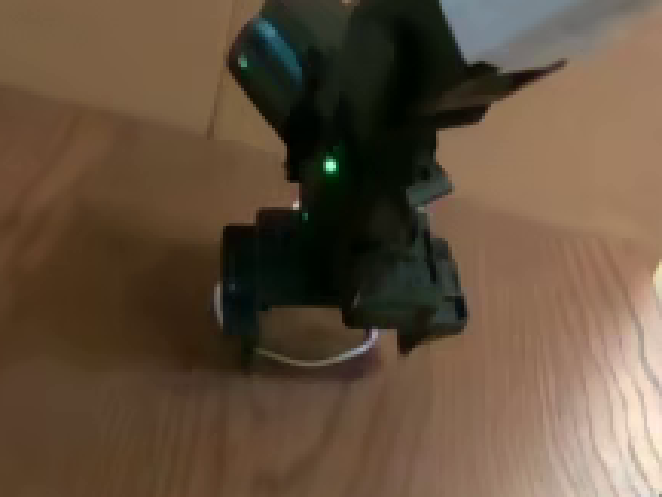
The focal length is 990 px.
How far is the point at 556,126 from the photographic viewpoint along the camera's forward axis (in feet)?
2.889

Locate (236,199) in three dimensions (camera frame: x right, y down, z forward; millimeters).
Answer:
(-81, -41, 826)

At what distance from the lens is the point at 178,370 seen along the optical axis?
0.622 meters

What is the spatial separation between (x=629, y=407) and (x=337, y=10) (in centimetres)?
35.4

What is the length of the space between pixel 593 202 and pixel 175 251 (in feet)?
1.263

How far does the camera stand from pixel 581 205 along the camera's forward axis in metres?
0.917

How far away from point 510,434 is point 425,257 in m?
0.149

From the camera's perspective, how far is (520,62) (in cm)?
42.3

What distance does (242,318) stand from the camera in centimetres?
57.6

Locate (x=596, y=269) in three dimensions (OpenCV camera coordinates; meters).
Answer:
(0.214, 0.016, 0.878)

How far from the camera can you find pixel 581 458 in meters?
0.656

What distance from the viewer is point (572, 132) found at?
88.2 centimetres

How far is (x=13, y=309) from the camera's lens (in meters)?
0.629

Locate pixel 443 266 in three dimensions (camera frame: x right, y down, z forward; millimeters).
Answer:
(62, 10, 600)

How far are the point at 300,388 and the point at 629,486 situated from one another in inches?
8.06

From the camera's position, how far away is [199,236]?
76.4 centimetres

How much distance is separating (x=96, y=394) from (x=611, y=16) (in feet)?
1.163
